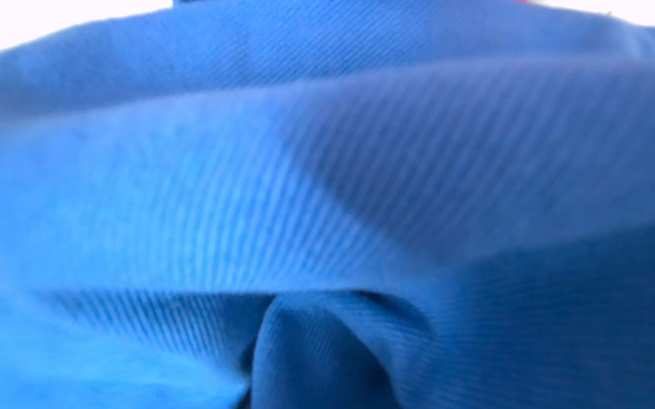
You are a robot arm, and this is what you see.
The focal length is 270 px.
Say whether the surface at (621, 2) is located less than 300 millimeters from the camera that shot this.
Yes.
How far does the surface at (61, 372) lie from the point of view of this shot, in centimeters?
Around 6.6 centimeters.
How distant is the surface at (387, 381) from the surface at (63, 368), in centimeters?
Around 7.6 centimeters.
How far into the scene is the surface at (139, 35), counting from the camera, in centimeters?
Around 6.3 centimeters.
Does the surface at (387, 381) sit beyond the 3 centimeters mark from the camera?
Yes.
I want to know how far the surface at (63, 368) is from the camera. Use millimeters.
Around 65 millimeters.
